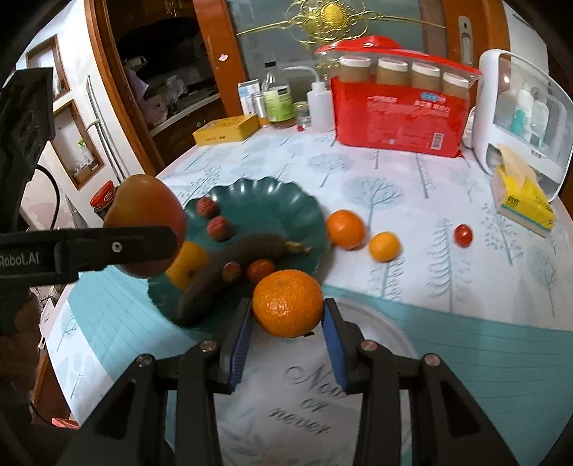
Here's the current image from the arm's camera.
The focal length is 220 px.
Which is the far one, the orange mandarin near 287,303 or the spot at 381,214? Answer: the spot at 381,214
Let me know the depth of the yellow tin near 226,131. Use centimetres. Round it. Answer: 52 centimetres
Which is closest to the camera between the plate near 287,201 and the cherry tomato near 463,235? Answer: the cherry tomato
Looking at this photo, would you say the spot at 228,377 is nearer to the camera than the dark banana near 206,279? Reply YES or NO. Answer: YES
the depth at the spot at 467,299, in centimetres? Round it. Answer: 17 centimetres
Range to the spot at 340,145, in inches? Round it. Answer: 17 inches
